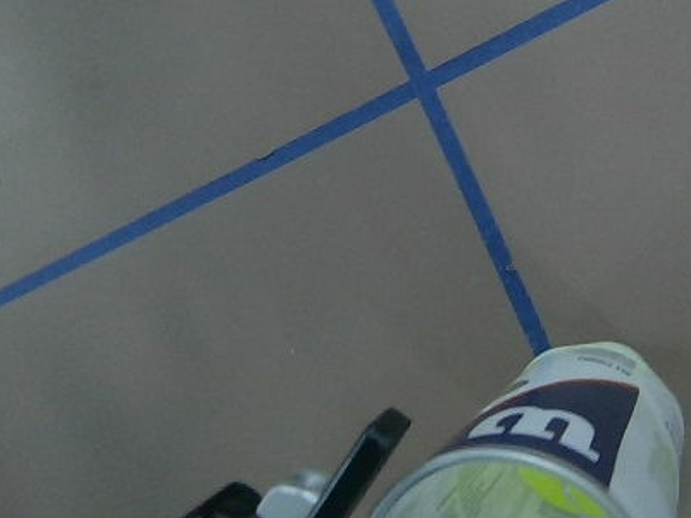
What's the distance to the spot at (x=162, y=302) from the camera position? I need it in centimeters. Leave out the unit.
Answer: 46.5
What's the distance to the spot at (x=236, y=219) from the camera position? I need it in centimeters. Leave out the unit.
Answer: 44.3
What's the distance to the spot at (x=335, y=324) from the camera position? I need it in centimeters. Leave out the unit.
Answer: 42.7
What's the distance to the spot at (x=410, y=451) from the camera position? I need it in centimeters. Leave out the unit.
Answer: 41.9
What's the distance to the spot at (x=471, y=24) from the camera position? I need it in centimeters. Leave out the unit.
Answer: 38.6
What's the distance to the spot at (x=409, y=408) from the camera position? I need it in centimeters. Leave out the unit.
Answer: 41.6
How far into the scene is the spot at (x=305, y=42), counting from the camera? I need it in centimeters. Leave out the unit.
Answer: 41.9
